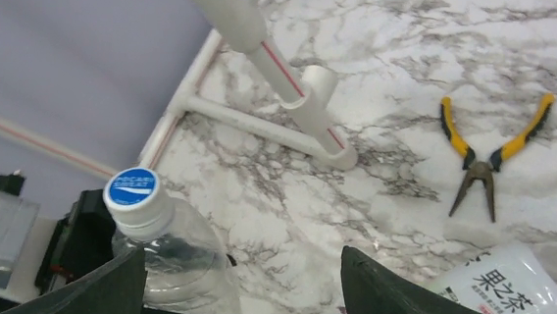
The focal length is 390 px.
To slide the white cap @ column 137, row 200 toward the centre of the photo, which side of it should I push, right or left?
Options: left | right
Answer: left
From the camera's view, is it false that the white cap @ column 137, row 200 is to the right of the gripper?
Options: yes | no
Answer: yes
